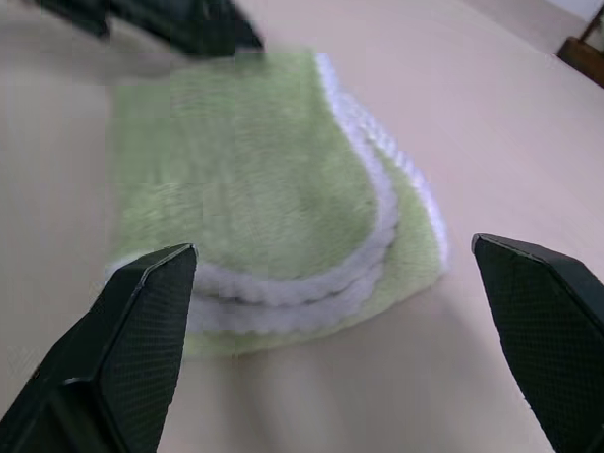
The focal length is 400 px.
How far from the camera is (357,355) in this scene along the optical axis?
150 millimetres

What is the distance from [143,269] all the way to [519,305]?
7.6 centimetres

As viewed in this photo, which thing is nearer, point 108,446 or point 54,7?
point 108,446

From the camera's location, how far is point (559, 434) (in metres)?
0.071

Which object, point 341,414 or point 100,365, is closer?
point 100,365

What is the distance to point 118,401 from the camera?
0.198 feet

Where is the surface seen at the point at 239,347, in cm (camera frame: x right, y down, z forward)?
(-2.2, 4.4, 14.3)

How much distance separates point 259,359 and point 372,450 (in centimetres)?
4.8

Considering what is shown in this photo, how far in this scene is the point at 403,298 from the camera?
0.539 ft

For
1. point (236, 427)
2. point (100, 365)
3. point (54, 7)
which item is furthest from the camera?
point (54, 7)

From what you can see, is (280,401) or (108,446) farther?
(280,401)

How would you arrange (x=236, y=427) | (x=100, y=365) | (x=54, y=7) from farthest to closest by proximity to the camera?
1. (x=54, y=7)
2. (x=236, y=427)
3. (x=100, y=365)

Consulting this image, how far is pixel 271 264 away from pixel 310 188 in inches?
1.66

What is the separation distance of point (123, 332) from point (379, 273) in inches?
4.79

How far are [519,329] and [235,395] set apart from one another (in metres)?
0.092

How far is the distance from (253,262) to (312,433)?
64 millimetres

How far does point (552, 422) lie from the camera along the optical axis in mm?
73

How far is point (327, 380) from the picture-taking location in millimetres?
143

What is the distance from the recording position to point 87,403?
0.184 feet

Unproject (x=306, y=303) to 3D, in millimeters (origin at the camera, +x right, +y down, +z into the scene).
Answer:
(2, 30, 156)

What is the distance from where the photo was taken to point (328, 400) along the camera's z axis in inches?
5.46

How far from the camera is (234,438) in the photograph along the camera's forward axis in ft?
0.413

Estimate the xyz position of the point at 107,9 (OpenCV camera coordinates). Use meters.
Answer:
(-0.102, -0.114, 0.208)
